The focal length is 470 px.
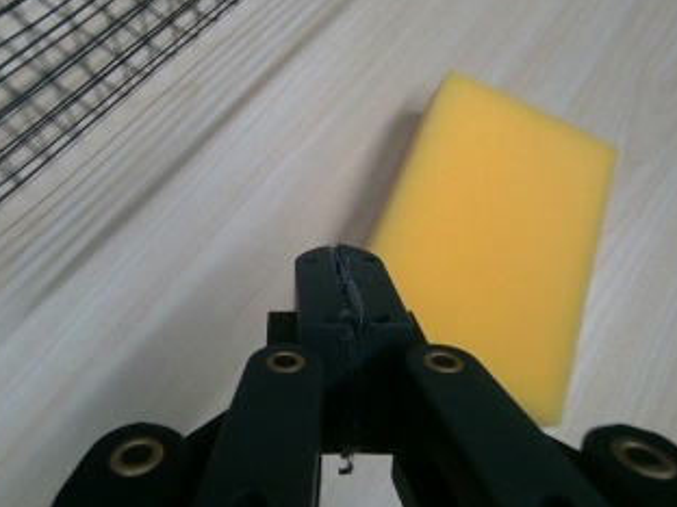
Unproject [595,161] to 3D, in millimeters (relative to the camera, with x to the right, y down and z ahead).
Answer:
(92, -33, 179)

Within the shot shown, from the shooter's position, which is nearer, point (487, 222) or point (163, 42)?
point (487, 222)

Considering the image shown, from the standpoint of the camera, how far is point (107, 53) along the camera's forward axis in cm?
18.3

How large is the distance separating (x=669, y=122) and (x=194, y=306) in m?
0.235

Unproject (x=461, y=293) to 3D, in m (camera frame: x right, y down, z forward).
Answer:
(0.037, 0.012, 0.150)

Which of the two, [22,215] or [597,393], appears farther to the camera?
[597,393]

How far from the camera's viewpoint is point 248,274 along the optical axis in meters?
0.168

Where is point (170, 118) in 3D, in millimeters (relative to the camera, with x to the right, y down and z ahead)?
(-66, -54, 180)

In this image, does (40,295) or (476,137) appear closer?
(40,295)

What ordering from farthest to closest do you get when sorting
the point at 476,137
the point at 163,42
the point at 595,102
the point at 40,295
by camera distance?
the point at 595,102, the point at 163,42, the point at 476,137, the point at 40,295

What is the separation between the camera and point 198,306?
0.525 feet

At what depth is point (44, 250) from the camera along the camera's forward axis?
15.3 cm

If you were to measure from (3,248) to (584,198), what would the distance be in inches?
7.95

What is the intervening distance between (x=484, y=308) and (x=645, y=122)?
15.2 cm

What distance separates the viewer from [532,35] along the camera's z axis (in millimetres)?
238

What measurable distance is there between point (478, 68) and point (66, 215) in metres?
0.188

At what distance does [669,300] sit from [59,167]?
0.246 meters

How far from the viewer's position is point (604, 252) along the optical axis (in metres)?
0.205

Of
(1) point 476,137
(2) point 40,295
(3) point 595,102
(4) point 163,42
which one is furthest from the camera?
(3) point 595,102

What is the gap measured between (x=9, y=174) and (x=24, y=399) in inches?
3.14

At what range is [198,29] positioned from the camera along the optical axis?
196 mm

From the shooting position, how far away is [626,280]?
0.668 ft

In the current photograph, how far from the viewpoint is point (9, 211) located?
15.5 centimetres
